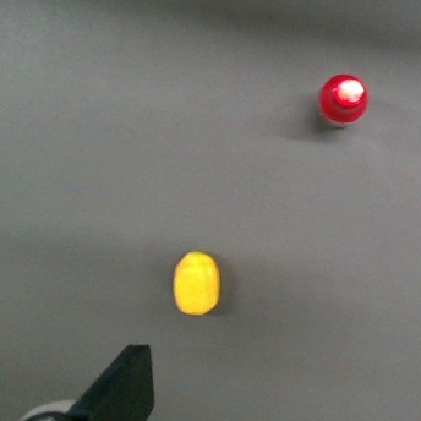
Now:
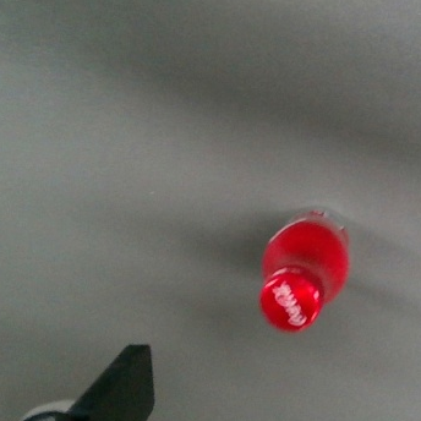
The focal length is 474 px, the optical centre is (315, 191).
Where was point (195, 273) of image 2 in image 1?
[260, 143]
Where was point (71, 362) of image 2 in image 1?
[184, 217]
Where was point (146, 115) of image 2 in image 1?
[213, 42]
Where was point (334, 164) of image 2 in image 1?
[343, 58]
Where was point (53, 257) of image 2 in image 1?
[162, 147]
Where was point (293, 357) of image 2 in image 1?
[332, 190]
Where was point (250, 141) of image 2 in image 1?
[285, 50]
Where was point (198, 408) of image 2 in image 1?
[275, 234]
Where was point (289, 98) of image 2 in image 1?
[307, 18]
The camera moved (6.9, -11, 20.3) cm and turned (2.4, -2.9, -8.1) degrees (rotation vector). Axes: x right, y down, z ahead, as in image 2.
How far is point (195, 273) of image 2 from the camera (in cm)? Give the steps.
Match in image 1: (260, 143)
Lens distortion: small
Without the rotation = (260, 143) rotated by (-2.4, 2.9, 8.1) degrees = (290, 158)
Shift in y = 158 - 273 = -115 px
Pixels from centre = 158 - 191 = -33 px
Depth = (focal length * move down - pixels from centre * move ahead) / shift = (474 * (-11) - (-33) * 20.3) / (-115) = (-5214 - (-669.9)) / (-115) = -4544.1 / (-115) = 39.5 cm
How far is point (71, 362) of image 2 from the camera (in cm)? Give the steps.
Match in image 1: (184, 217)
Lens distortion: small
Without the rotation = (184, 217) rotated by (-2.4, 2.9, 8.1) degrees = (205, 220)
Shift in y = 220 - 362 = -142 px
Pixels from centre = 220 - 191 = 29 px
Depth = (focal length * move down - pixels from centre * move ahead) / shift = (474 * (-11) - 29 * 20.3) / (-142) = (-5214 - 588.7) / (-142) = -5802.7 / (-142) = 40.9 cm
